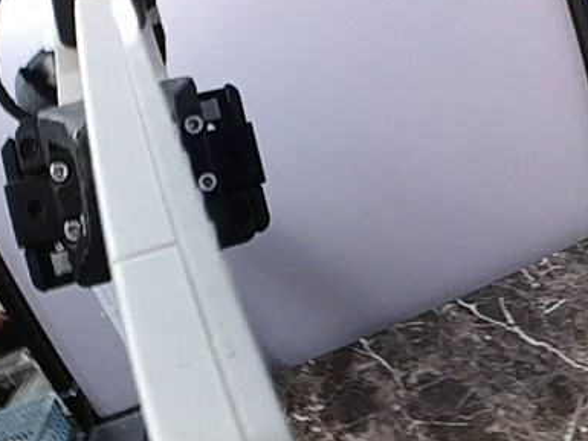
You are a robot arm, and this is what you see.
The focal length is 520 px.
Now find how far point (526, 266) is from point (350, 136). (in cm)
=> Around 38.3 centimetres.
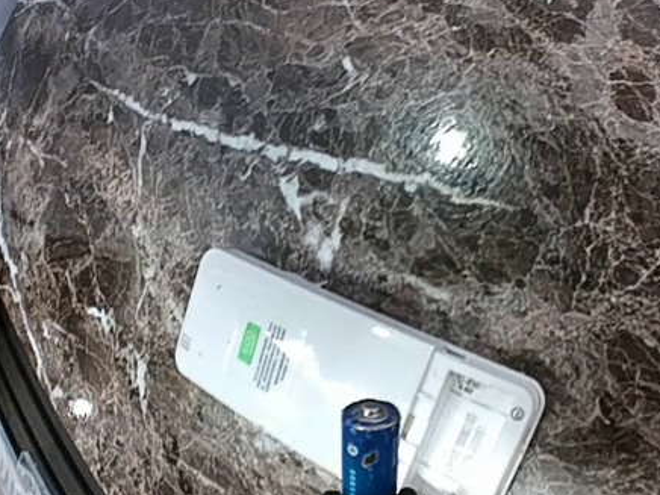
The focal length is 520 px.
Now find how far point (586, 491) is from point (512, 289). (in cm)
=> Around 6.8 centimetres.
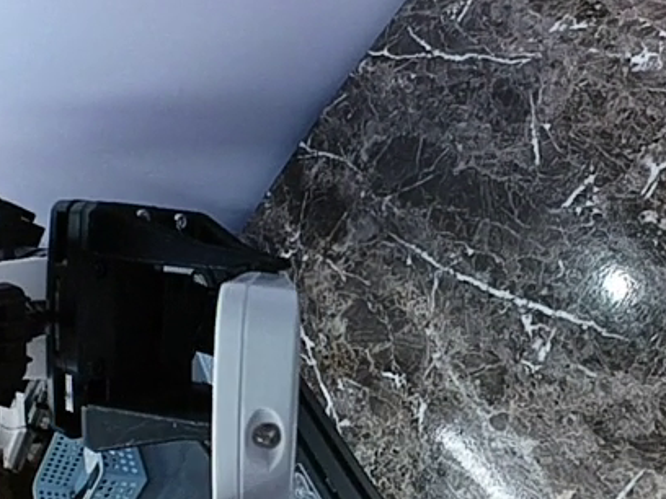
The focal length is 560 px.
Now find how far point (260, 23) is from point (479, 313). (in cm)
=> Around 49.3 centimetres.
